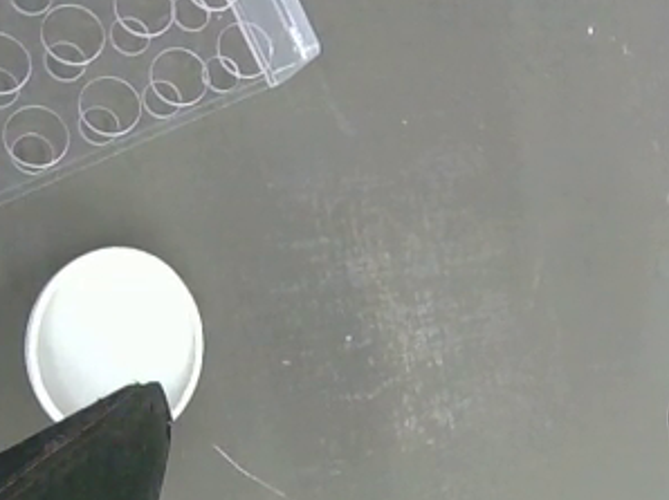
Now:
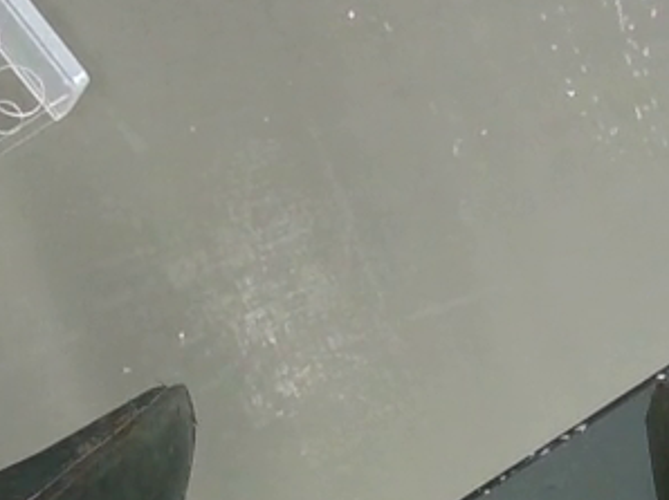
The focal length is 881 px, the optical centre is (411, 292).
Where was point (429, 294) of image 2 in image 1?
[610, 347]
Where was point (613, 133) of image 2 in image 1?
out of view
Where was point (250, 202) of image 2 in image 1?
[447, 211]
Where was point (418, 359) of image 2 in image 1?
[584, 414]
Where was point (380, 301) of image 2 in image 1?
[558, 343]
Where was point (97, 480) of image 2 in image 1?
on the gripper
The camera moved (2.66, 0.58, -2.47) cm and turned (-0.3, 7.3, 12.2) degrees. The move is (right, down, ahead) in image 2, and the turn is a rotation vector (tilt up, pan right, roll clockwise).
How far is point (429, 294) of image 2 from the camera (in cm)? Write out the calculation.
Same point in image 1: (610, 347)
Lens distortion: small
Corrected for the turn = (610, 347) rotated by (0.3, -7.3, -12.2) degrees = (502, 311)
Disparity in x = 502 - 429 = 73 px
Pixels from centre = 502 - 411 = 91 px
Depth = (focal length * move right - pixels from centre * move ahead) / disparity = (881 * 2.66 - 91 * (-2.47)) / 73 = (2343.46 - (-224.77)) / 73 = 2568.23 / 73 = 35.2 cm
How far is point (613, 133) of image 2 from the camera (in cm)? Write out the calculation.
Same point in image 1: out of view, so can't triangulate
Depth by eye ≈ 40.7 cm
